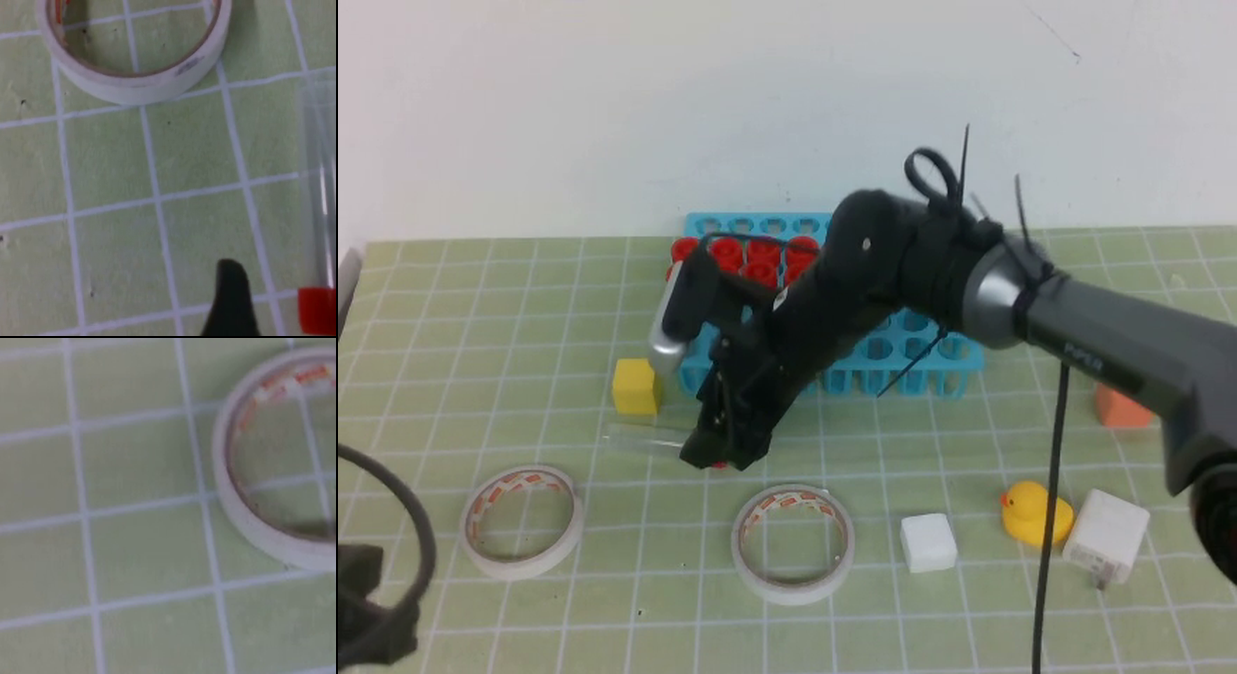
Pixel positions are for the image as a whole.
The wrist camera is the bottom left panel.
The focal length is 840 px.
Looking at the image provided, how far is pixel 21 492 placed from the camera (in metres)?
0.387

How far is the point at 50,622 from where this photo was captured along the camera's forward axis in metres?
0.358

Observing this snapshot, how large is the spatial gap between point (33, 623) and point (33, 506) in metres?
0.055

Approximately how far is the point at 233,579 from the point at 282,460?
0.062 m

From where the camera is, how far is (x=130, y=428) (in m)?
0.397

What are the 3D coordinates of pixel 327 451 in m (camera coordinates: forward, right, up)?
(0.382, 0.073, 0.025)

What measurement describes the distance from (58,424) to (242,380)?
0.088 meters

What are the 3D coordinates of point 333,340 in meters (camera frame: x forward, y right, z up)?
(0.410, 0.081, 0.082)

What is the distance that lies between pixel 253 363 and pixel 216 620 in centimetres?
13.2

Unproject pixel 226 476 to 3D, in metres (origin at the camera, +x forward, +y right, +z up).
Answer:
(0.358, 0.025, 0.012)

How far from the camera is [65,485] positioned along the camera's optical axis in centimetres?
38.6

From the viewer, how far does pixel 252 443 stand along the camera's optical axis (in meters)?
0.387

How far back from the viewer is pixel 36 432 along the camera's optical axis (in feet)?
1.312

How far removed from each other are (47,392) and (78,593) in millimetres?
103

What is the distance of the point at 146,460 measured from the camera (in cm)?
38.9

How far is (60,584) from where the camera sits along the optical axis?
14.37 inches

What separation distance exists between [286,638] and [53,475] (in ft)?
0.425

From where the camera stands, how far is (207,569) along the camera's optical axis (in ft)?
1.188
